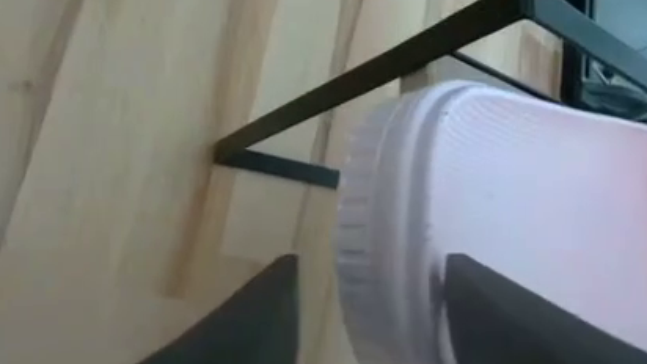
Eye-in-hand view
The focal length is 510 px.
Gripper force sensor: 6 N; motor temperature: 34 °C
Camera distance of point (581,102)? -> Approximately 17.6 inches.
Does the pink slides at (569,236) sit beyond the 9.9 inches mark from the camera? -> No.
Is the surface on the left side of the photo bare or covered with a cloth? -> The surface on the left is bare.
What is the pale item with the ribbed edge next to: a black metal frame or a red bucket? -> A black metal frame
Work out how far point (603,182) is from the camera's viewpoint. -> Approximately 5.7 inches.
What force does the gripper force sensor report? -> The gripper force sensor reports 6 N.
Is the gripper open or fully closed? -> The gripper is open, with a gap between its fingers.
